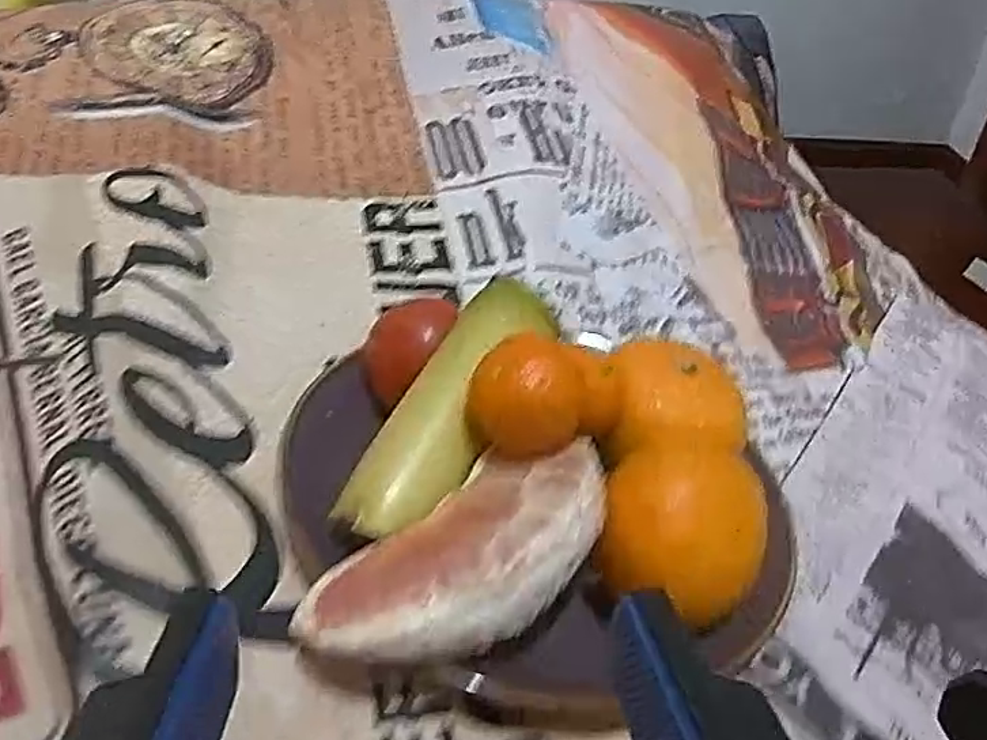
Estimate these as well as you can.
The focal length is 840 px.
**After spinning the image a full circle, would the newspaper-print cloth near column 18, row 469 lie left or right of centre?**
Left.

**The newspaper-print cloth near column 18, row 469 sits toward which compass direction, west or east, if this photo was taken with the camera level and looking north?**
West.

